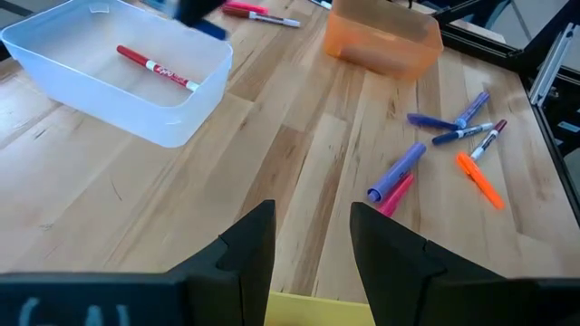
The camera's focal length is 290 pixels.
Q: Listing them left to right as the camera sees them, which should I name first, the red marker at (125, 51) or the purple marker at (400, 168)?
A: The red marker
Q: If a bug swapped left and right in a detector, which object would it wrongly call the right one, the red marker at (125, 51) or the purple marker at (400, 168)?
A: The red marker
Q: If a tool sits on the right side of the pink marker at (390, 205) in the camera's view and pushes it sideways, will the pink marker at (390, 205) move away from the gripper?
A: No
